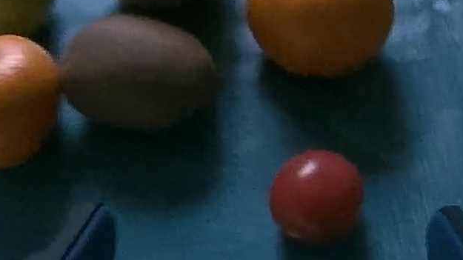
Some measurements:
Quick check: width of the kiwi? Give it in cm.

4.4 centimeters

Tell me the width of the small red tomato near (315, 196) in the real world. Give it in cm.

3.0 centimeters

At what distance from the camera does the kiwi appear? Give it in cm.

16.4 centimeters

